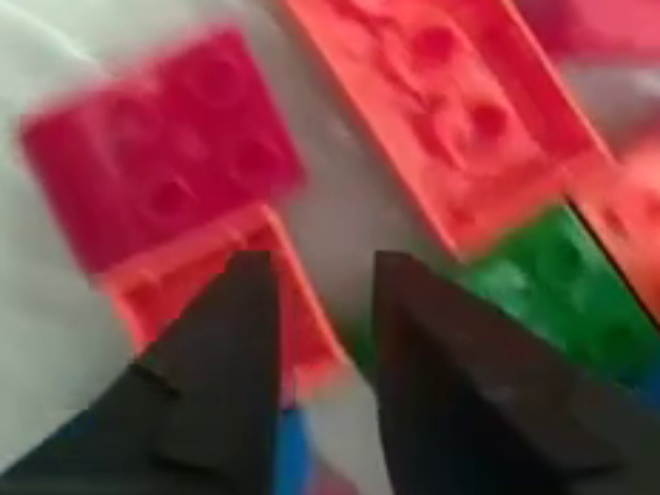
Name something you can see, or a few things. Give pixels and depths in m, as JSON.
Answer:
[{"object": "small square red block", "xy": [166, 149], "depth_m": 0.158}]

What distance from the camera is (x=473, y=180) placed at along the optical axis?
0.161m

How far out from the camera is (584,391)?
0.075 metres

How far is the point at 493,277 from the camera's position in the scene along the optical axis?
6.45 inches

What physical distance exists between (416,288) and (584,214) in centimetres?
7.7

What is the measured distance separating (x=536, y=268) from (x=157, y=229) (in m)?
0.065

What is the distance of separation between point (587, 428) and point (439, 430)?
21mm

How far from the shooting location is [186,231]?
0.524 ft

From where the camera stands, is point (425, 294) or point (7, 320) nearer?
point (425, 294)

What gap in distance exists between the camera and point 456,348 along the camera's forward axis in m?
0.083

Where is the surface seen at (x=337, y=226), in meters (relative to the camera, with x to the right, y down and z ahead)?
(0.001, -0.004, 0.182)

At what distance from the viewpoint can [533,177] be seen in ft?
0.530

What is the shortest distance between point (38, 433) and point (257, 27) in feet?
0.298

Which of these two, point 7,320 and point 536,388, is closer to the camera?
point 536,388

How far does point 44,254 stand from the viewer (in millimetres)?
178

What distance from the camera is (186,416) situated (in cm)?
6.8

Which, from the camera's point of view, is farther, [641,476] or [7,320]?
[7,320]

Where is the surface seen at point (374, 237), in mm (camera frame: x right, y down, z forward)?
(8, -2, 183)
